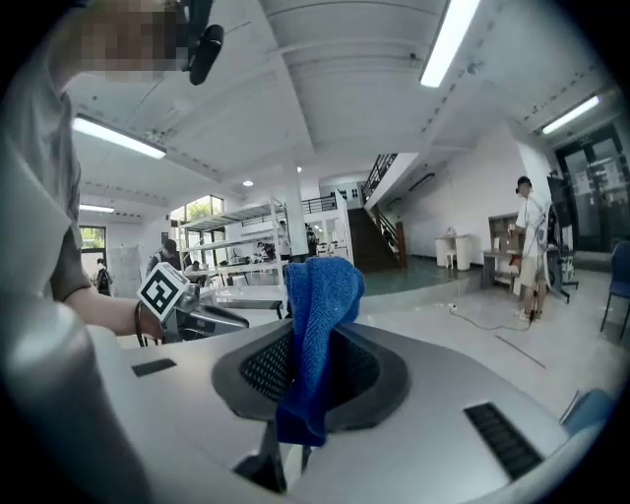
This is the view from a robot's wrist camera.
Q1. is the camera less than 2.7 metres away from the spot at pixel (359, 125)
A1. Yes

Q2. In the actual world, the spot at pixel (359, 125) is how far from the spot at pixel (264, 143)? Give it in m. Answer in a sentence.
A2. From the spot at pixel (359, 125) to the spot at pixel (264, 143) it is 1.50 metres.

Q3. Which of these two is further from the camera: the spot at pixel (264, 143), the spot at pixel (183, 191)? Answer in a sentence.
A3. Comparing the spot at pixel (183, 191) and the spot at pixel (264, 143), the more distant object is the spot at pixel (183, 191).

Q4. What's the distance to the spot at pixel (422, 168) from the camera position? Give it in m. Answer in a sentence.
A4. The camera sees the spot at pixel (422, 168) at a depth of 3.22 metres.

Q5. Which lies at the greater depth: the spot at pixel (446, 286) or the spot at pixel (452, 220)? Answer in a sentence.
A5. Between the spot at pixel (446, 286) and the spot at pixel (452, 220), the greater distance from the camera belongs to the spot at pixel (452, 220).

Q6. If I'm looking through this camera, how far away is the spot at pixel (379, 128)? Give it in m. Answer in a sentence.
A6. The camera sees the spot at pixel (379, 128) at a depth of 1.89 metres.

Q7. Distance from the spot at pixel (379, 128) to the spot at pixel (183, 191)? Give it in m. Answer in a sentence.
A7. Measured in 3D, the distance from the spot at pixel (183, 191) to the spot at pixel (379, 128) is 4.33 metres.

Q8. The spot at pixel (422, 168) from the spot at pixel (452, 220), distance? Give it in m. Answer in a sentence.
A8. The spot at pixel (452, 220) lies at a distance from the spot at pixel (422, 168) of about 1.58 metres.

